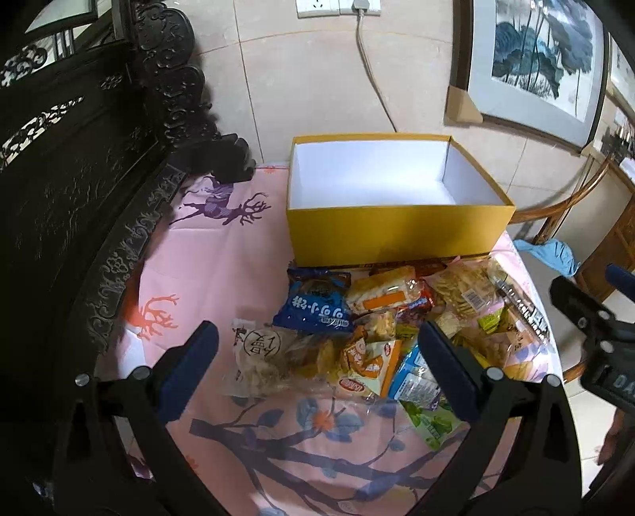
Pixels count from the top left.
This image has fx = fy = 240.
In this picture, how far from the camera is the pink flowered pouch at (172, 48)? not found
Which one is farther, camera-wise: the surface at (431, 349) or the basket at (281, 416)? not found
Point to the worktop. (206, 254)
Locate the pale round-stamped bag with one point. (261, 353)
